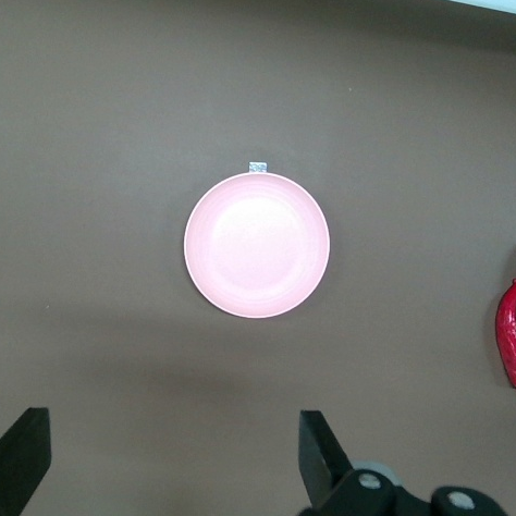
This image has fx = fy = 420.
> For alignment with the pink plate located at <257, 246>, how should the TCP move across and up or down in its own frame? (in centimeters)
8.6 centimeters right, then 4.2 centimeters up
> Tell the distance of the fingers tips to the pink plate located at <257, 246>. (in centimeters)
44.3 centimeters
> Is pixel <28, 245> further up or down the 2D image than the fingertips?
up
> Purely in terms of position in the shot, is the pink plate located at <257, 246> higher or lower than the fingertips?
higher
